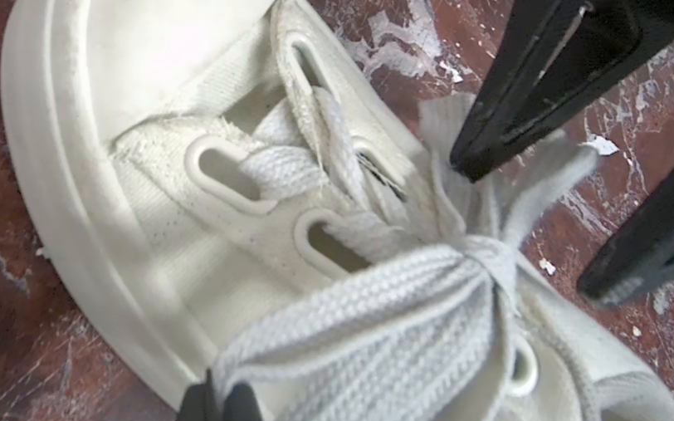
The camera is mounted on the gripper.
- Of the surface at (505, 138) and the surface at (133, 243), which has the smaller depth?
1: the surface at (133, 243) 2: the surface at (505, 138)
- 1
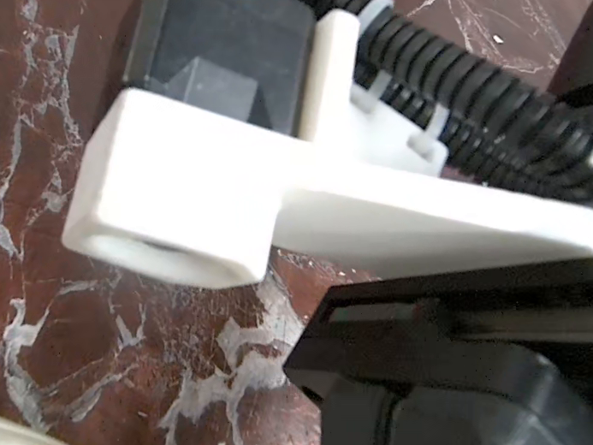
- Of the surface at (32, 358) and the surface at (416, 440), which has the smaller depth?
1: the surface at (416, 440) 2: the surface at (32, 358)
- 1
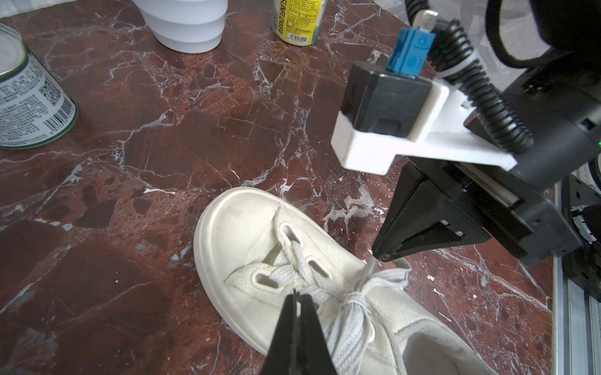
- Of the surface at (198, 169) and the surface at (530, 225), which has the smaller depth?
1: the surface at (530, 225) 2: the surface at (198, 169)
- 1
